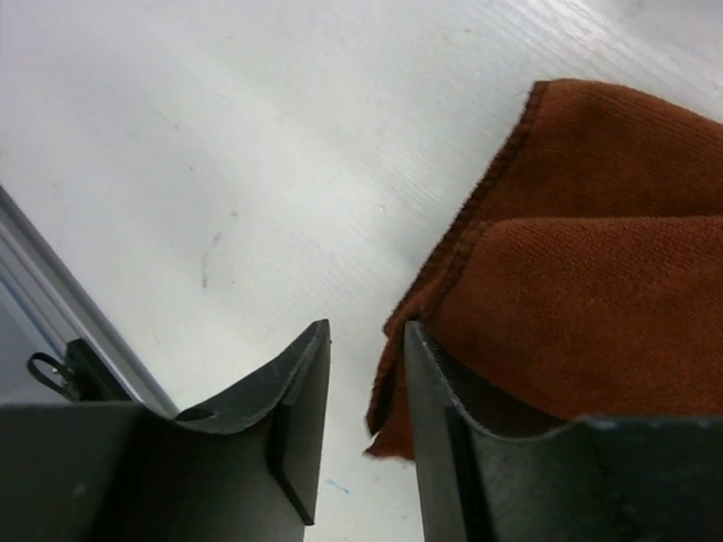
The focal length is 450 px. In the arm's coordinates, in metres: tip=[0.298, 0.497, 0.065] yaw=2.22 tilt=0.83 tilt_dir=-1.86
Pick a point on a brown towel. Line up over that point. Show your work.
Brown towel: at (571, 285)
Going straight down, the gripper lands at: (407, 309)
Offset right in the image ≈ 0.058 m
Offset up in the image ≈ 0.019 m
Image right, in the arm's axes = (cos(yaw), sin(yaw)) = (cos(2.22), sin(2.22)) = (-0.605, 0.797)
Image up, in the arm's axes = (-sin(yaw), cos(yaw)) = (-0.797, -0.605)
Move = offset right × image right + offset up × image up = 0.058 × (-0.605, 0.797) + 0.019 × (-0.797, -0.605) = (-0.050, 0.035) m
Goal = tip + move = (0.298, 0.497) + (-0.050, 0.035) = (0.248, 0.532) m
Length of the move = √((-0.050)² + 0.035²) = 0.061 m
Already lined up (within 0.02 m)? 0.061 ≥ 0.02, so no
